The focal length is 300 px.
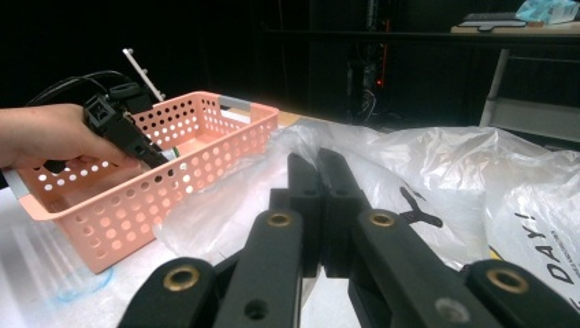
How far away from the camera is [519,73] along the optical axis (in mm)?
1352

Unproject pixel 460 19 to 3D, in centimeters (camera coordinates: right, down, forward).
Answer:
(93.4, -78.8, 161.3)

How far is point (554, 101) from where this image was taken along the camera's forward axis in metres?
1.32

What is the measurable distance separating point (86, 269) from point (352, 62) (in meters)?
1.95

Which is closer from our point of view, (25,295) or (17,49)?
(25,295)

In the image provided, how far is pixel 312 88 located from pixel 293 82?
0.357ft

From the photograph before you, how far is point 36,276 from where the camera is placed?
0.978 feet

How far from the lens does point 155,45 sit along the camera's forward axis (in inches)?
45.18

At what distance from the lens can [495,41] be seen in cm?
87.3

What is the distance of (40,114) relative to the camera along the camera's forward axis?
0.33 metres

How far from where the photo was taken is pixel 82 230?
26.5 centimetres

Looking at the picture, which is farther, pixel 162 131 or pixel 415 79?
pixel 415 79

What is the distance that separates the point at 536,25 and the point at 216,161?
118.0cm

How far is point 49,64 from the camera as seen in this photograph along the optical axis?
895mm

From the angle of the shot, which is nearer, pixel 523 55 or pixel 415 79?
pixel 523 55

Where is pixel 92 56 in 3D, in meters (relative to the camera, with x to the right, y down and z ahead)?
(-0.654, -0.356, 0.979)

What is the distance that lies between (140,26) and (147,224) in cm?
103.2
